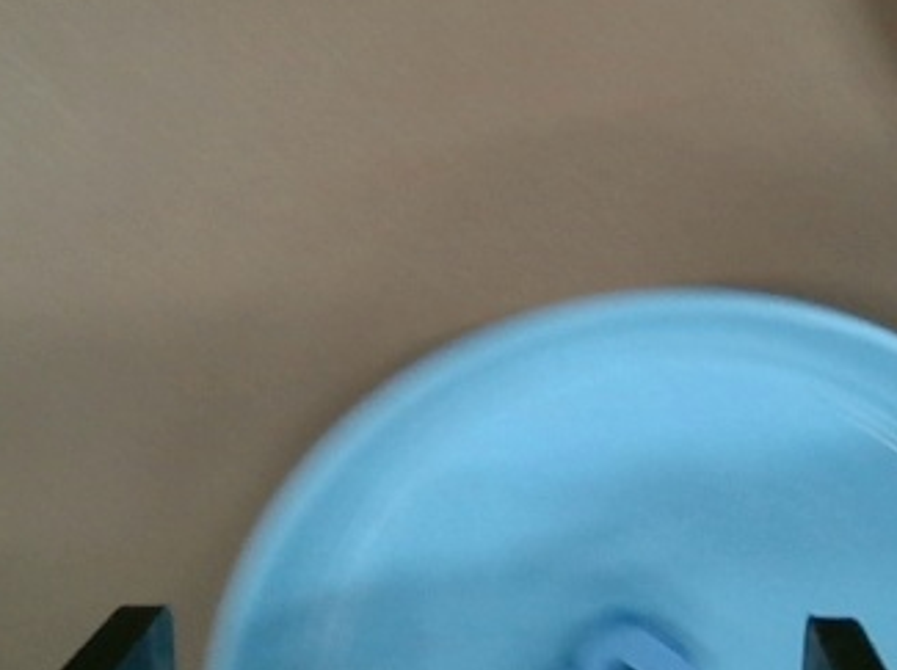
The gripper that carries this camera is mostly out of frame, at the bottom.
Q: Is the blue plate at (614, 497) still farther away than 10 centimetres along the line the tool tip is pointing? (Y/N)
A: N.
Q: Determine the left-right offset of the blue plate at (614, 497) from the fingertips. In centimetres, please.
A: Just about 2 centimetres right.
